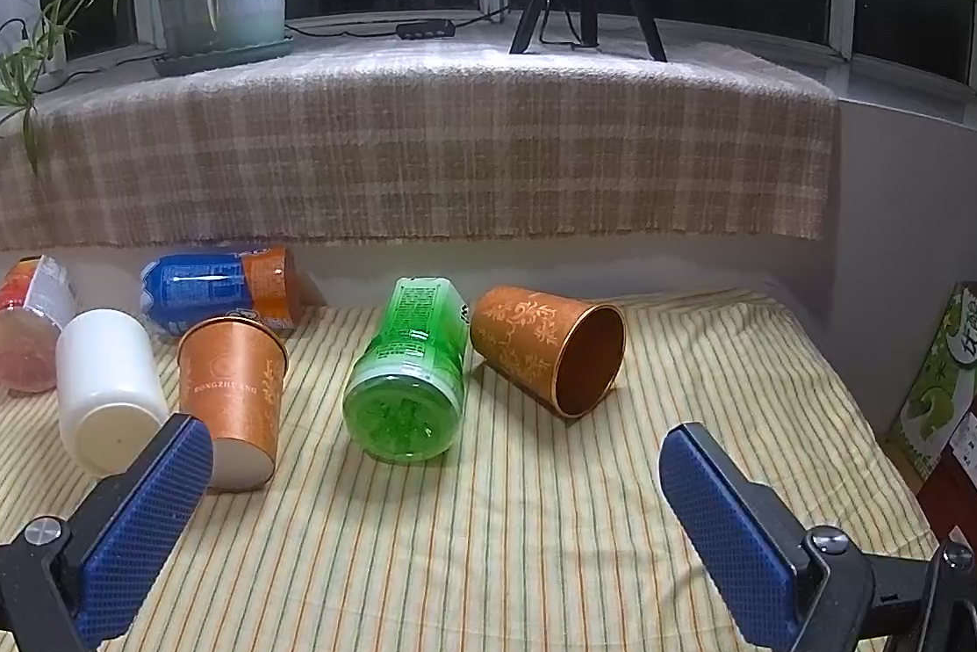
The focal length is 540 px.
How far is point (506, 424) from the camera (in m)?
0.321
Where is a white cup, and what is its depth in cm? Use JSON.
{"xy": [112, 409], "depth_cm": 24.9}
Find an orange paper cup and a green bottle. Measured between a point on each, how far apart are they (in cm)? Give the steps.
Orange paper cup: pixel (556, 346), depth ≈ 29.5 cm
Green bottle: pixel (405, 389), depth ≈ 27.1 cm
Gap in the image plane ≈ 8.5 cm
Depth gap = 29.5 - 27.1 = 2.4 cm
Total distance = sqrt(gap in the image plane^2 + depth gap^2) = sqrt(8.5^2 + 2.4^2) = 8.8 cm
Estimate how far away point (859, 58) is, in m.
1.009
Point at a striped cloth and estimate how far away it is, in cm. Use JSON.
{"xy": [498, 616], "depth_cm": 20.5}
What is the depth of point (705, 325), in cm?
38.0
